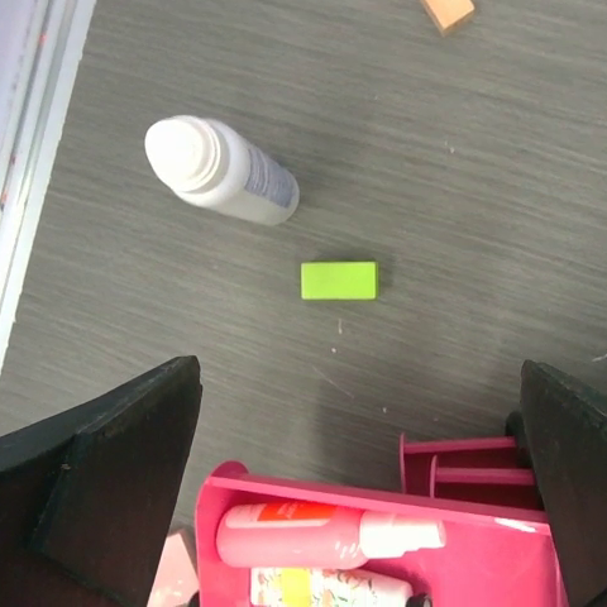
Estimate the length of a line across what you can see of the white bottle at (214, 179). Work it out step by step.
Physical size ~ 4.2 cm
Edge pixels: (195, 205), (246, 138)
Apparent size = sqrt((246 - 195)**2 + (205 - 138)**2) = 84 px
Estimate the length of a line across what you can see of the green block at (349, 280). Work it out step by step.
Physical size ~ 5.3 cm
Edge pixels: (300, 280), (378, 280)
Apparent size = 378 - 300 = 78 px
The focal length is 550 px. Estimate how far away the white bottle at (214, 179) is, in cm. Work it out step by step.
Distance = focal length * physical size / apparent size = 550 * 4.2 / 84 = 27.5 cm
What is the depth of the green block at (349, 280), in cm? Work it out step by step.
Distance = focal length * physical size / apparent size = 550 * 5.3 / 78 = 37.4 cm
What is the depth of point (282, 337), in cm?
39.6
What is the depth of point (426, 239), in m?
0.381
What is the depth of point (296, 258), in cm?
39.2
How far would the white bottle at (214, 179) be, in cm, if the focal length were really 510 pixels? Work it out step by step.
Distance = focal length * physical size / apparent size = 510 * 4.2 / 84 = 25.5 cm
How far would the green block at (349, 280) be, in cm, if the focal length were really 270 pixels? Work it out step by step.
Distance = focal length * physical size / apparent size = 270 * 5.3 / 78 = 18.3 cm
